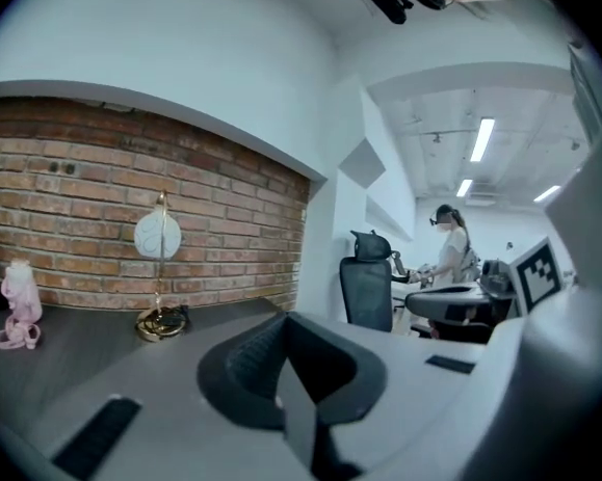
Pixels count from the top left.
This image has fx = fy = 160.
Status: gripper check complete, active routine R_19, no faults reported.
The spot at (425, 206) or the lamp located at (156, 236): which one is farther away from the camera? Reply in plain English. It would be the spot at (425, 206).
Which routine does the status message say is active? The active routine is R_19.
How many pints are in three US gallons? 24 pints
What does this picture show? It is a wide-angle view of an indoor workspace with a grey tabletop, a brick wall, a dark office chair and a person standing in the background.
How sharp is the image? Somewhat soft and blurry
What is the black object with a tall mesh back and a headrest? It is an office chair.
